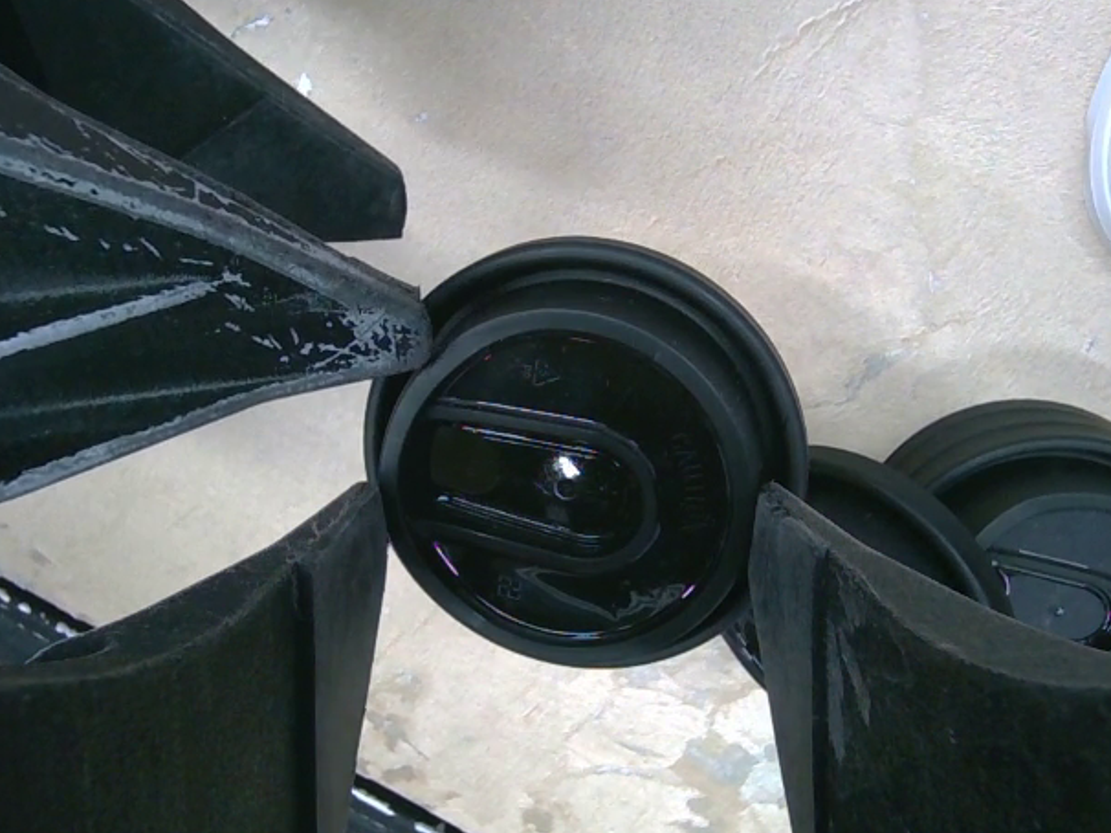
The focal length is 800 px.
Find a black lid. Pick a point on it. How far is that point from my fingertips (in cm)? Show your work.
Where the fingertips would meet: at (568, 500), depth: about 15.0 cm
Black lid: at (576, 446), depth: about 14.2 cm
Forward = object depth - fingertip depth = 14.2 - 15.0 = -0.8 cm
Right of the fingertips: about 0.1 cm
Down from the fingertips: about -1.0 cm
Total distance = sqrt(forward^2 + right^2 + down^2) = sqrt((-0.8)^2 + 0.1^2 + (-1.0)^2) = 1.3 cm
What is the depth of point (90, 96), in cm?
13.0
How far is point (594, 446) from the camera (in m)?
0.141
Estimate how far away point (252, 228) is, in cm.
11.1
